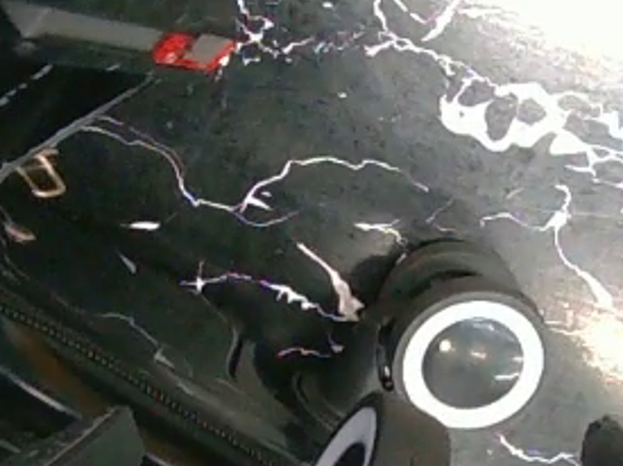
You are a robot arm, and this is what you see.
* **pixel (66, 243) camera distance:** 330 millimeters
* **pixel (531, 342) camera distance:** 278 millimeters
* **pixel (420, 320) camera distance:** 277 millimeters
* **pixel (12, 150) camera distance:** 206 millimeters
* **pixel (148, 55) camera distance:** 175 millimeters
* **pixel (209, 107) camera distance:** 317 millimeters
